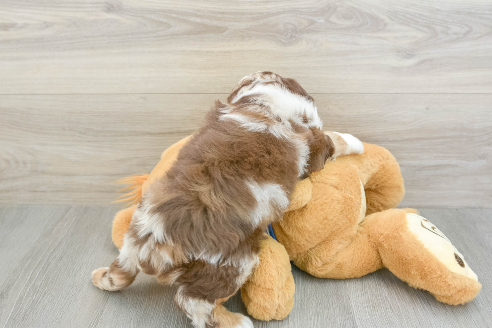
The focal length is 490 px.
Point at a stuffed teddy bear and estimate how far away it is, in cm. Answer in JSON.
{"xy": [338, 234], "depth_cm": 71.1}
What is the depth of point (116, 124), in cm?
88.6
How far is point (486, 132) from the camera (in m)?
0.865
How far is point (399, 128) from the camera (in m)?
0.864
